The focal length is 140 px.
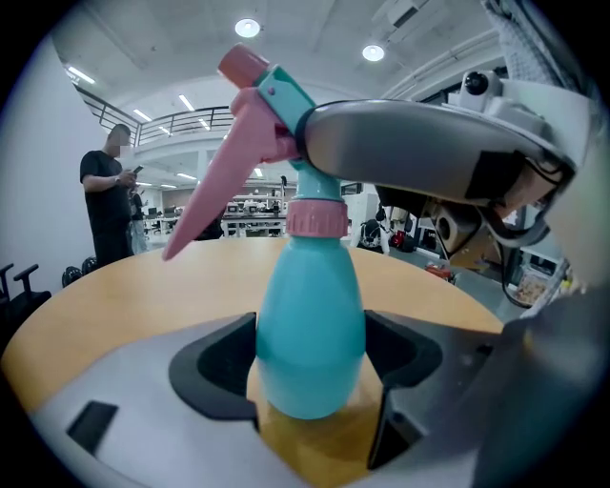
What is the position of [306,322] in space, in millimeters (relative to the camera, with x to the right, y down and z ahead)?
(0, 37, 62)

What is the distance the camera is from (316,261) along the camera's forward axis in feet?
0.219

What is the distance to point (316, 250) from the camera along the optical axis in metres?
0.068

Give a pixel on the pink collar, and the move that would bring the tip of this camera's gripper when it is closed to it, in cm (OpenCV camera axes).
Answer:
(317, 218), offset (-0.3, -6.5, -4.5)

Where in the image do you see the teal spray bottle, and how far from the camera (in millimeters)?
(310, 314), 63 millimeters

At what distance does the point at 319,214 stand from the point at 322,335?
0.057 meters

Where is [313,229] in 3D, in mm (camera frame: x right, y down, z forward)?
(3, -7, 66)

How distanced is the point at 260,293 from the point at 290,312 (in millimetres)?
198

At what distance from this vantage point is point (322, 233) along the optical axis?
6.6cm

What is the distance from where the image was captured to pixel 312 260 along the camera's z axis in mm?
67

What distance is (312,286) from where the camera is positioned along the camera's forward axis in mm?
65

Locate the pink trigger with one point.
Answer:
(214, 190)

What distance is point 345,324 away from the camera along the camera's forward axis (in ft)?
0.213

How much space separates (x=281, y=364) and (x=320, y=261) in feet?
0.193

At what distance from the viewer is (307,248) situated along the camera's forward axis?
0.224ft

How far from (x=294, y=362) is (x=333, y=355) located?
19mm

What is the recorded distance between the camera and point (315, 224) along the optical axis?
6.6 cm
